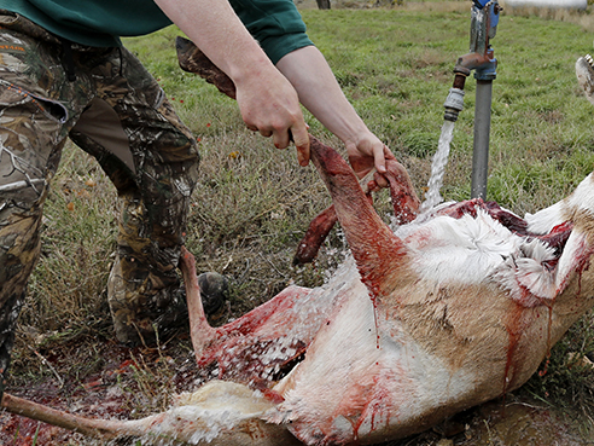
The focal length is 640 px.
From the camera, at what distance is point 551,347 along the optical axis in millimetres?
2265

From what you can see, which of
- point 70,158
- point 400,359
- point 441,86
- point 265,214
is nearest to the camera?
point 400,359

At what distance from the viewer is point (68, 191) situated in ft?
14.9

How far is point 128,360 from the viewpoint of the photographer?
3194 millimetres

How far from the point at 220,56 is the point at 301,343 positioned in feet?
4.21

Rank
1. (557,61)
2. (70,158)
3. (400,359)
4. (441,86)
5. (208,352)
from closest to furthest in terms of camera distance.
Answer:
(400,359) → (208,352) → (70,158) → (441,86) → (557,61)

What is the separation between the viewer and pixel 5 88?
2.15 meters

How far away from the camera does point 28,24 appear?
7.50 ft

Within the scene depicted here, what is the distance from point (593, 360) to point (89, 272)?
240cm

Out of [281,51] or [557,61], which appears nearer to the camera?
[281,51]

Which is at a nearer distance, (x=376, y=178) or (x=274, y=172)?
(x=376, y=178)

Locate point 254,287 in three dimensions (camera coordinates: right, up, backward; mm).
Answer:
(-197, -322, -3538)

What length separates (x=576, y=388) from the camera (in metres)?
2.44

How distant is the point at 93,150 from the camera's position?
115 inches

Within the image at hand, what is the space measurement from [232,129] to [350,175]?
3.84 meters

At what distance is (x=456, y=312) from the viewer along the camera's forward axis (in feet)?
7.09

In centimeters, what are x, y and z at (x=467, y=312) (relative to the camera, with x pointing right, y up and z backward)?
(59, -30, -215)

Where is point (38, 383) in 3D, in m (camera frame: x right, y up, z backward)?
(-1.05, -0.65, -3.08)

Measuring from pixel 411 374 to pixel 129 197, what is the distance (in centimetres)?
154

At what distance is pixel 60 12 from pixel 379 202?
227 cm

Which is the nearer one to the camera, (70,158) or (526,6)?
(70,158)

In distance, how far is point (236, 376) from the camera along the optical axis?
2.69m

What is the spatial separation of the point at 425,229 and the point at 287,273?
1.35m
